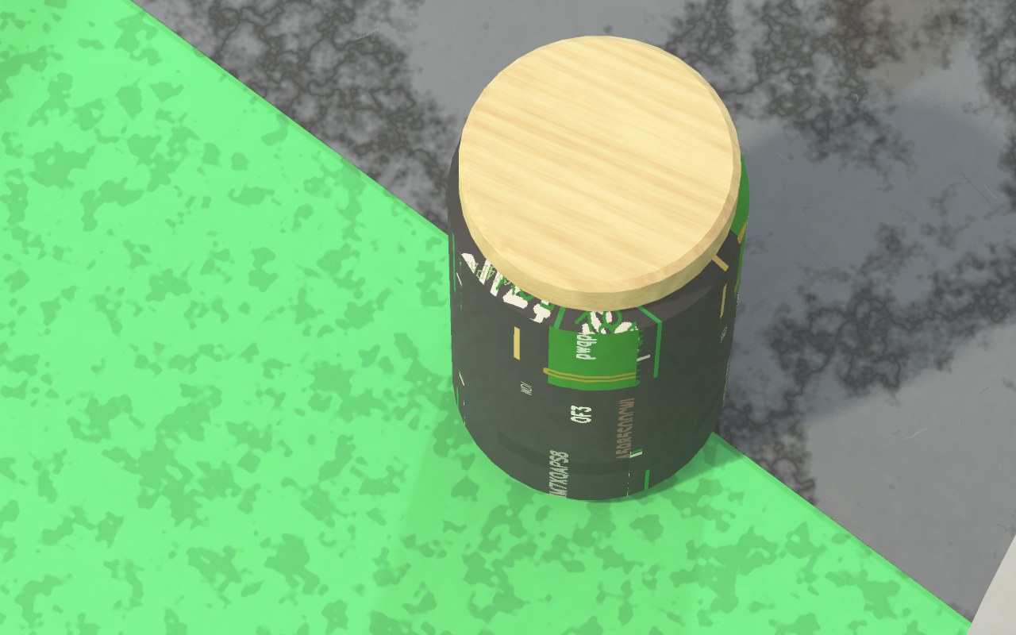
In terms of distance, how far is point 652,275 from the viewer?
40.54 inches

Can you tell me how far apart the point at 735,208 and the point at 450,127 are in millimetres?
169

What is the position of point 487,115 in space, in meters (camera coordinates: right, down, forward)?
(-0.005, -0.048, 1.045)

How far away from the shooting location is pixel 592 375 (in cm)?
107.0

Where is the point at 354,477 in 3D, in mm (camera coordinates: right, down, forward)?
(-40, 42, 1159)

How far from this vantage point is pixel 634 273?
3.377 feet

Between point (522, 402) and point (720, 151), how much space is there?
3.74 inches

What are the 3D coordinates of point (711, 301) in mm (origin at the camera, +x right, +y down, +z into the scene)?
(49, -4, 1058)

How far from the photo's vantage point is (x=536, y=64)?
3.445 feet

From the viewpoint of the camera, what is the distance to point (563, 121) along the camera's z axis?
1044 millimetres

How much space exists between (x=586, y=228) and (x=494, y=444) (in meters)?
0.120

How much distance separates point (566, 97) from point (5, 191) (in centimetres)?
20.7

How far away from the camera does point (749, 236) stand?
1.184 meters

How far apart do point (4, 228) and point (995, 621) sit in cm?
36.8

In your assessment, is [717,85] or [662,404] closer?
[662,404]

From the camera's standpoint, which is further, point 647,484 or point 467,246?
point 647,484

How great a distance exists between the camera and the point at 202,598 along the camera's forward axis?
1146mm

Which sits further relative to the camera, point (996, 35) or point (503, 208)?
point (996, 35)

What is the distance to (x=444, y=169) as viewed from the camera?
1.192m

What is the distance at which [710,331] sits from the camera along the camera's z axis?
107.7 centimetres

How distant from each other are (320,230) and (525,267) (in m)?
0.164
